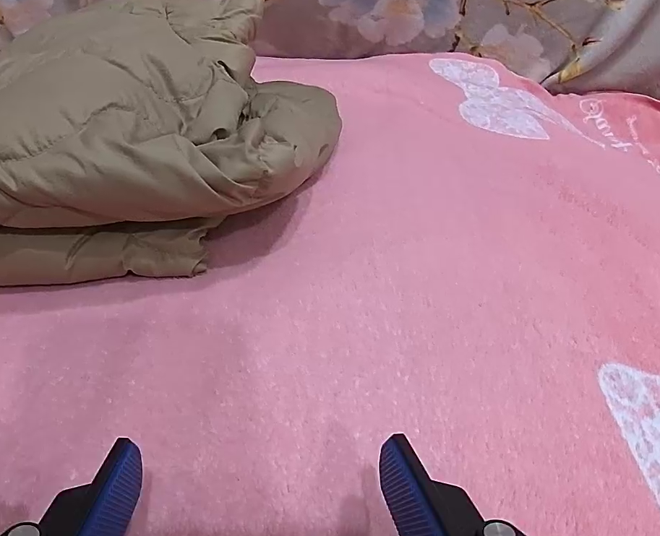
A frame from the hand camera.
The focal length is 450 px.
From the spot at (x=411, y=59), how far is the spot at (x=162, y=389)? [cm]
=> The actual distance between the spot at (x=411, y=59) and the spot at (x=162, y=389) is close to 64 cm.
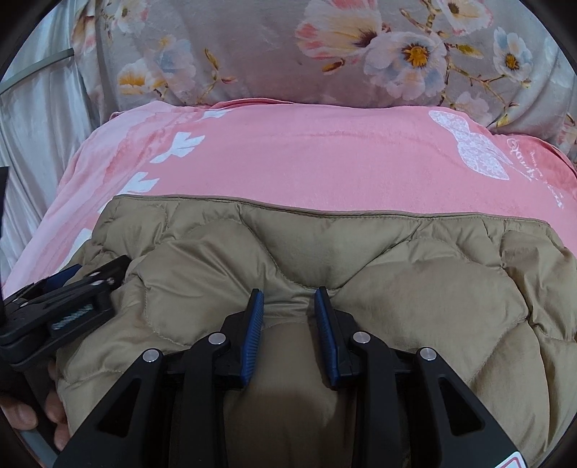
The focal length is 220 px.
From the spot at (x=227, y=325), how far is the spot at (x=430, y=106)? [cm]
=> The actual distance between the spot at (x=227, y=325) and the spot at (x=430, y=106) is close to 65 cm.
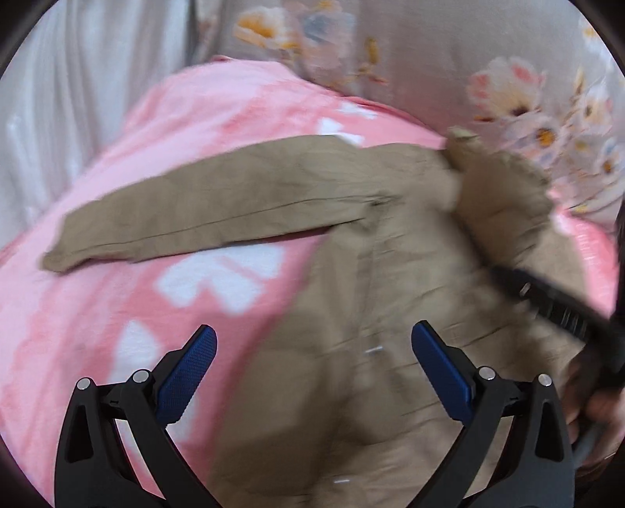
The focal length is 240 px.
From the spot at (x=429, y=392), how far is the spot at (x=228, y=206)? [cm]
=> The actual distance between the spot at (x=429, y=392) and the spot at (x=228, y=206) is close to 24 cm.
